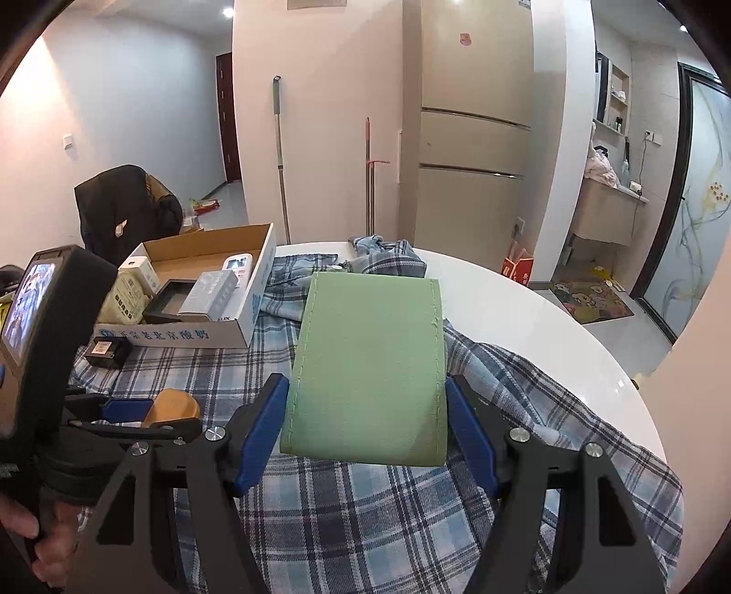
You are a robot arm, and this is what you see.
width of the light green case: 0.068 m.
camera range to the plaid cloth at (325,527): 0.133 m.
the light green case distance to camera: 0.114 m.
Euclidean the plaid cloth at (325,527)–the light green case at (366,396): 0.104 m.
